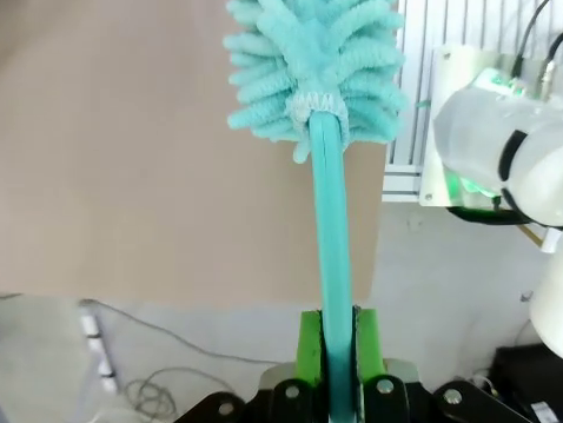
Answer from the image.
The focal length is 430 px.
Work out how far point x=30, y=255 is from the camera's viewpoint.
0.49m from the camera.
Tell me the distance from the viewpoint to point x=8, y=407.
That's 1.89m.
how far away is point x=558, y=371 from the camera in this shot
Approximately 1.44m.
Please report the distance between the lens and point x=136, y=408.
Around 1.81m.
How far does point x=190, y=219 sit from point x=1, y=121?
Around 0.26m.
